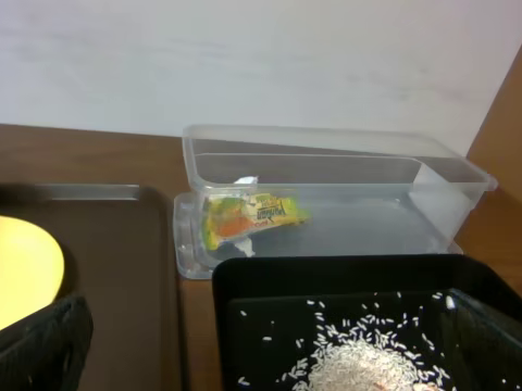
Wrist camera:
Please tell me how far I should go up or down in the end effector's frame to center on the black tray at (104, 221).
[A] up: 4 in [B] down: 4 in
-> B
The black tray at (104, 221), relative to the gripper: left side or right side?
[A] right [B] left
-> B
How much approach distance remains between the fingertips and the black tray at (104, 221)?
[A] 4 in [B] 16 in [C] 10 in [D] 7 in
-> C
